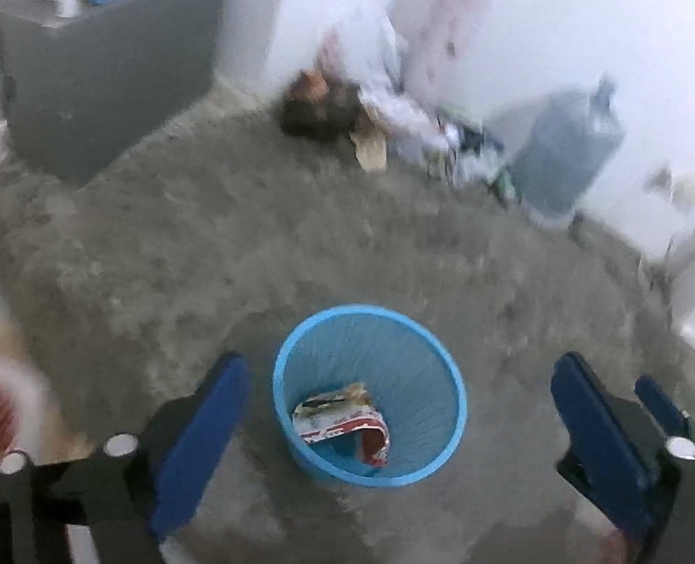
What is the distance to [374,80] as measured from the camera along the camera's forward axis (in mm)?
1210

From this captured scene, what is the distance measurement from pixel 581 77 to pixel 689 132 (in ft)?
1.28

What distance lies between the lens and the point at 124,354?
635mm

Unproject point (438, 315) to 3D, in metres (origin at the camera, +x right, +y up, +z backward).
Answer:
(0.184, -0.069, -0.853)

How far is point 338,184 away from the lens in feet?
3.37

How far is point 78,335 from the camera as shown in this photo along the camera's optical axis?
622 mm

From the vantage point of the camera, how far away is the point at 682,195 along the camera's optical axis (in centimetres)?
103.4

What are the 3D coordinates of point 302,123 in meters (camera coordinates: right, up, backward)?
(-0.126, 0.420, -1.081)

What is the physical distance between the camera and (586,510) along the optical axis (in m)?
0.65

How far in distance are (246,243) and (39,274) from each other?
434 mm

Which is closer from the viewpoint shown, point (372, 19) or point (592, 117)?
point (592, 117)

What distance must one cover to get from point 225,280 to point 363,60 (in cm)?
83.5

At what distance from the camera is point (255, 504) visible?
1.827 ft

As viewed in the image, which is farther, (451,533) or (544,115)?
(544,115)

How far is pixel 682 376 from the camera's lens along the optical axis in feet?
3.03

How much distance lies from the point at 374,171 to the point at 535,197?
0.48 m

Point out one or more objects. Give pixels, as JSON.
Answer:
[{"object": "blue basket", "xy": [284, 406]}]

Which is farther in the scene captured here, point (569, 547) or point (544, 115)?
point (544, 115)
